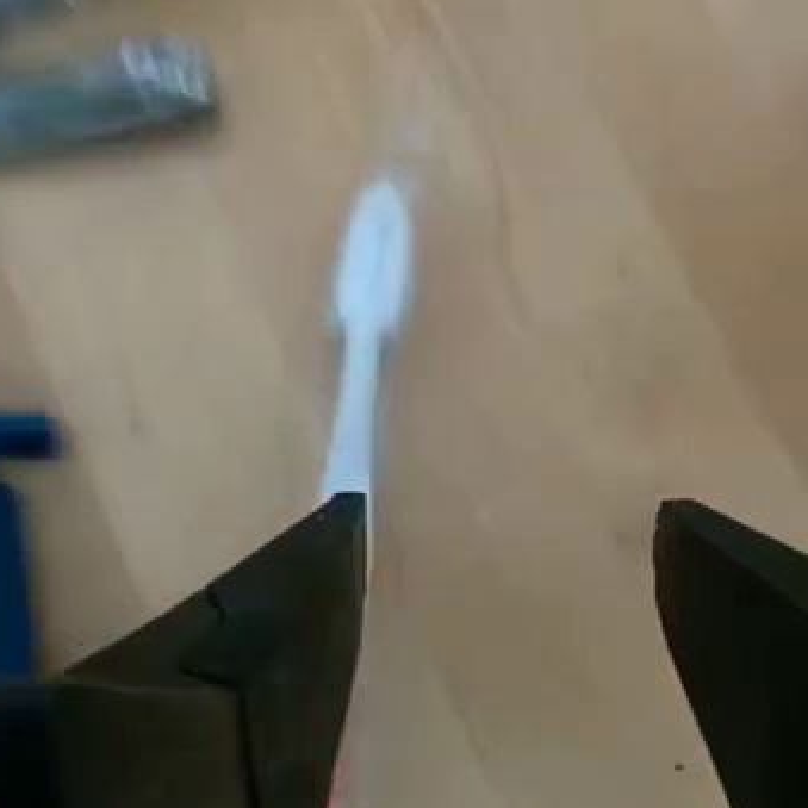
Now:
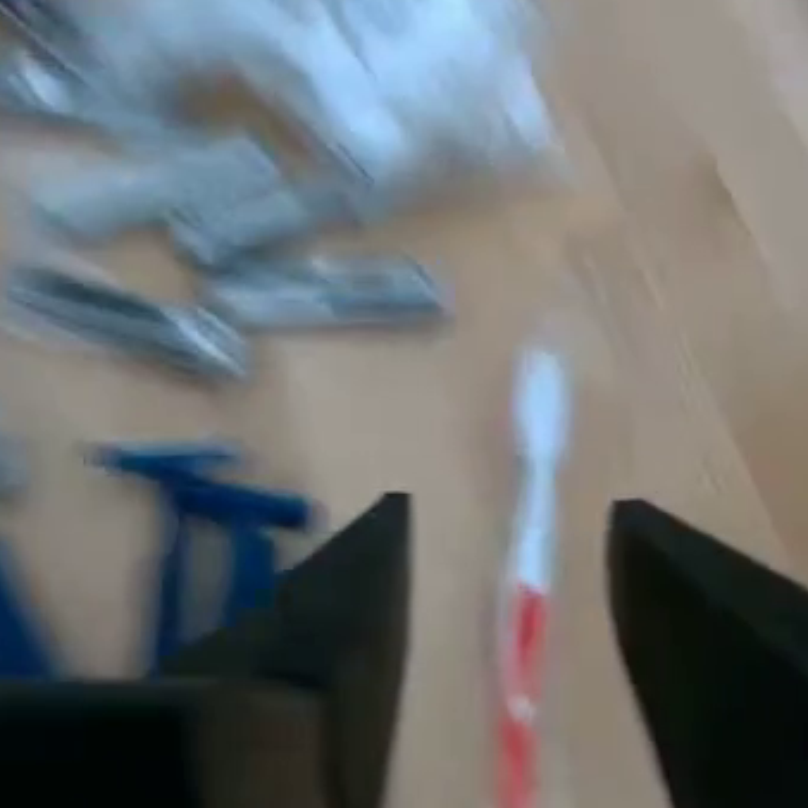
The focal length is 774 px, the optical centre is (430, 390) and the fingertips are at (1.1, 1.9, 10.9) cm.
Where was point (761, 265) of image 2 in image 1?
out of view
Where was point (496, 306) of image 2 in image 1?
[296, 92]
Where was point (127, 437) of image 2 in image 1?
out of view
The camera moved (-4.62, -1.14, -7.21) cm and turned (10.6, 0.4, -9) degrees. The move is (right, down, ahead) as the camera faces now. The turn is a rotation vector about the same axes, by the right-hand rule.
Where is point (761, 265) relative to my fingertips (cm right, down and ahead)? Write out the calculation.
In image 1: out of view, so can't triangulate
Depth ≈ 29.3 cm
Right of the camera = (x - centre x) × depth / focal length = (761 - 430) × 29.3 / 774 = 12.5 cm
Down from the camera = (y - centre y) × depth / focal length = (265 - 390) × 29.3 / 774 = -4.7 cm
From the fingertips = (right, down, depth) - fingertips = (12.5, -4.7, 29.3) - (1.1, 1.9, 10.9) = (11.4, -6.6, 18.4) cm
If I closed now, would that point be between the fingertips? no
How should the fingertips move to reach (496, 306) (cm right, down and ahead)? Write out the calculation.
In image 1: (296, 92)
Lens distortion: small
Corrected for the turn = (296, 92) rotated by (-10.6, -0.4, 9) degrees = (333, 230)
Parallax in x = 333 - 496 = -163 px
Pixels from centre = 333 - 430 = -97 px
Depth = (focal length × move right - pixels from centre × move ahead) / parallax = (774 × (-4.62) - (-97) × (-7.21)) / (-163) = (-3575.88 - 699.37) / (-163) = -4275.25 / (-163) = 26.2 cm
Right of the camera = (x - centre x) × depth / focal length = (496 - 430) × 26.2 / 774 = 2.2 cm
Down from the camera = (y - centre y) × depth / focal length = (306 - 390) × 26.2 / 774 = -2.8 cm
From the fingertips = (right, down, depth) - fingertips = (2.2, -2.8, 26.2) - (1.1, 1.9, 10.9) = (1.1, -4.7, 15.3) cm
If I closed now, would that point be between the fingertips? no
